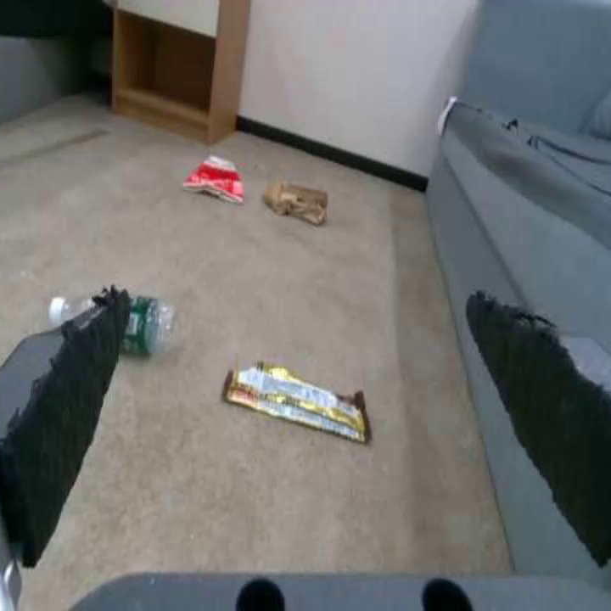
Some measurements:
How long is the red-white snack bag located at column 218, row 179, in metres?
0.137m
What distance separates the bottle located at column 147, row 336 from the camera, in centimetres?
57.3cm
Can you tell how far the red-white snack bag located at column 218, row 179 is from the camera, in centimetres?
116.1cm
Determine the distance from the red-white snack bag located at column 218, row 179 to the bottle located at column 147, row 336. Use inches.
26.0in
